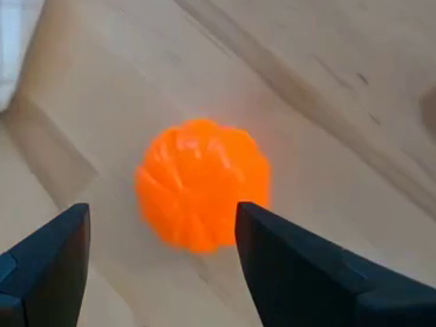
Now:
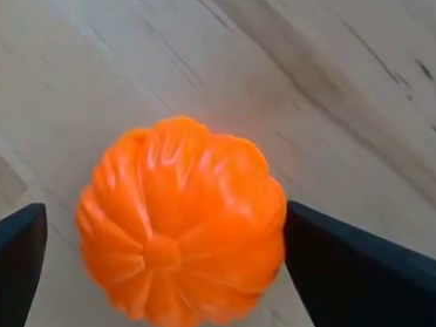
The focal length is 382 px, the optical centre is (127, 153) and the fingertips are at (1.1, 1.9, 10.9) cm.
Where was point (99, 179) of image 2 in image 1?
[148, 160]
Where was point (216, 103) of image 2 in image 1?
[223, 107]
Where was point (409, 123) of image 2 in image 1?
[355, 114]
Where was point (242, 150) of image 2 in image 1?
[238, 137]
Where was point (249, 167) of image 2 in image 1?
[242, 146]
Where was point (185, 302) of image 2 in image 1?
[206, 232]
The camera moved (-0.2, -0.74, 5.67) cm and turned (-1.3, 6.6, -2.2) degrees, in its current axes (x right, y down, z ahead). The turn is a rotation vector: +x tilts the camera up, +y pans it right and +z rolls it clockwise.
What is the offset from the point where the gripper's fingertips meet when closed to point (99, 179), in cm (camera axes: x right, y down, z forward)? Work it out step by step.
Match in image 1: (148, 160)
Lens distortion: small
Corrected for the turn = (148, 160) rotated by (1.3, -6.6, 2.2) degrees = (104, 151)
Disparity in y = 151 - 179 = -28 px
Pixels from centre = 151 - 153 = -2 px
Depth = (focal length * move down - pixels from centre * move ahead) / disparity = (382 * (-0.74) - (-2) * 5.67) / (-28) = (-282.68 - (-11.34)) / (-28) = -271.34 / (-28) = 9.7 cm
Right of the camera = (x - centre x) * depth / focal length = (99 - 127) * 9.7 / 382 = -0.7 cm
Down from the camera = (y - centre y) * depth / focal length = (179 - 153) * 9.7 / 382 = 0.7 cm
Offset = (right, down, depth) - fingertips = (-0.7, 0.7, 9.7) - (1.1, 1.9, 10.9) = (-1.8, -1.2, -1.2) cm
Between the fingers? maybe
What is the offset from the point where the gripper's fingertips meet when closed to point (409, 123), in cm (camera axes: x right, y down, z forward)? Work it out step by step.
Match in image 1: (355, 114)
Lens distortion: small
Corrected for the turn = (355, 114) rotated by (1.3, -6.6, 2.2) degrees = (301, 115)
Disparity in x = 301 - 409 = -108 px
Pixels from centre = 301 - 127 = 174 px
Depth = (focal length * move right - pixels from centre * move ahead) / disparity = (382 * (-0.2) - 174 * 5.67) / (-108) = (-76.4 - 986.58) / (-108) = -1062.98 / (-108) = 9.8 cm
Right of the camera = (x - centre x) * depth / focal length = (409 - 127) * 9.8 / 382 = 7.2 cm
Down from the camera = (y - centre y) * depth / focal length = (123 - 153) * 9.8 / 382 = -0.8 cm
Offset = (right, down, depth) - fingertips = (7.2, -0.8, 9.8) - (1.1, 1.9, 10.9) = (6.1, -2.7, -1.1) cm
Between the fingers? no
